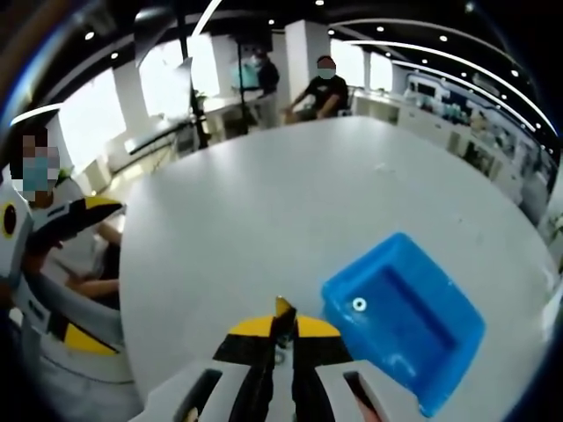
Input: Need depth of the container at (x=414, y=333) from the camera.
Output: Depth: 14.6 cm.
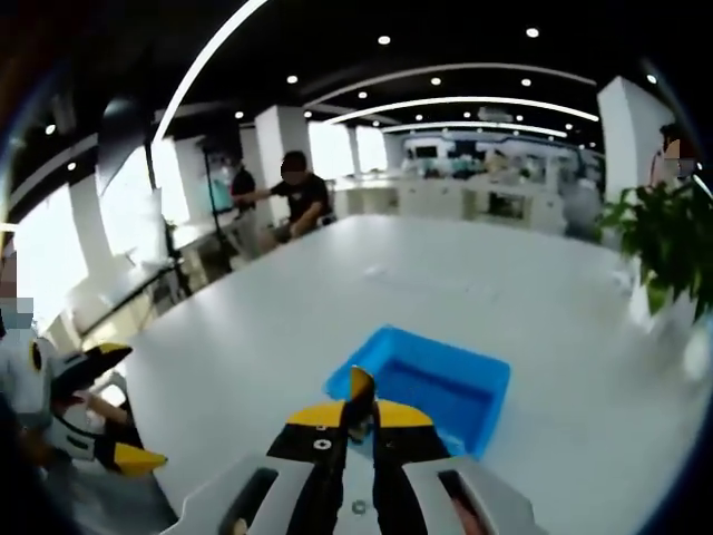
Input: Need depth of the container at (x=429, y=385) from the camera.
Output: Depth: 27.1 cm.
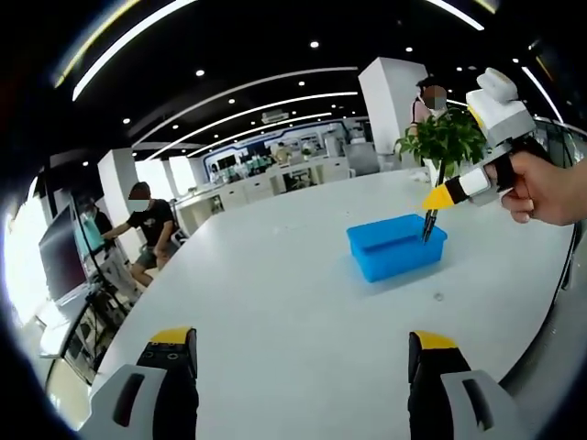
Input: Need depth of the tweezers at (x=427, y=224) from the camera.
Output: Depth: 21.6 cm.
